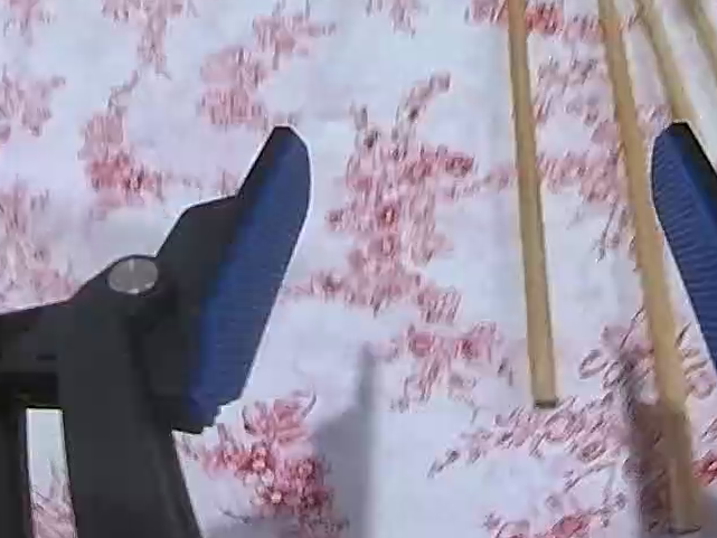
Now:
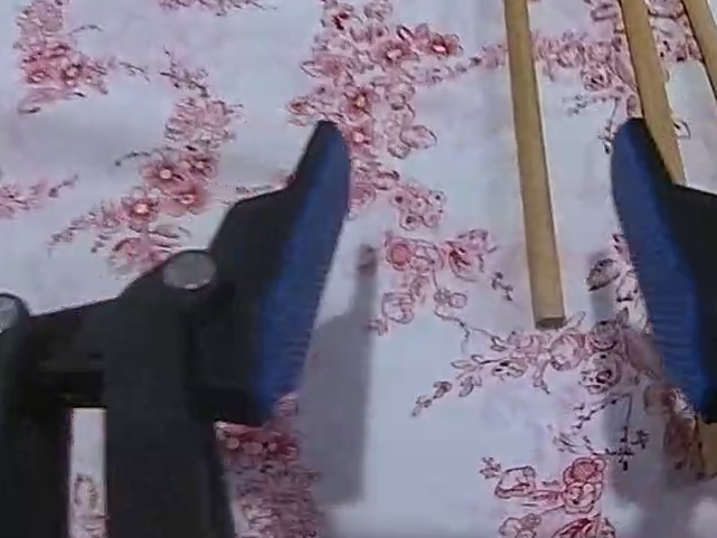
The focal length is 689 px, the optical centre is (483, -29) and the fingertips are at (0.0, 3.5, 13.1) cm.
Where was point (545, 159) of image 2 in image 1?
[546, 264]
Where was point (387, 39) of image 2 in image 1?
[411, 159]
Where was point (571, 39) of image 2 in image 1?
[573, 159]
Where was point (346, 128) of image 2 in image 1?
[376, 237]
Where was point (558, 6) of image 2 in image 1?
[563, 128]
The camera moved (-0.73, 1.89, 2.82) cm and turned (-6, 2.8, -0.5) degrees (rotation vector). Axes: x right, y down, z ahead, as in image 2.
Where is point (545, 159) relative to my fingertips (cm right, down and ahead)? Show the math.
Match in image 1: (546, 264)
Lens distortion: too large to triangulate
Depth by eye ≈ 17.3 cm
Right of the camera = (x − centre x) × depth / focal length = (545 − 483) × 17.3 / 689 = 1.6 cm
Down from the camera = (y − centre y) × depth / focal length = (159 − (-29)) × 17.3 / 689 = 4.7 cm
From the fingertips = (right, down, depth) − fingertips = (1.6, 4.7, 17.3) − (0.0, 3.5, 13.1) = (1.6, 1.2, 4.2) cm
Would the fingertips close on that exact spot? no
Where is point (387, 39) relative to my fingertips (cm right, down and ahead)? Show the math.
Match in image 1: (411, 159)
Lens distortion: too large to triangulate
Depth by eye ≈ 19.7 cm
Right of the camera = (x − centre x) × depth / focal length = (387 − 483) × 19.7 / 689 = -2.7 cm
Down from the camera = (y − centre y) × depth / focal length = (39 − (-29)) × 19.7 / 689 = 1.9 cm
From the fingertips = (right, down, depth) − fingertips = (-2.7, 1.9, 19.7) − (0.0, 3.5, 13.1) = (-2.7, -1.6, 6.6) cm
Would the fingertips close on that exact spot? no
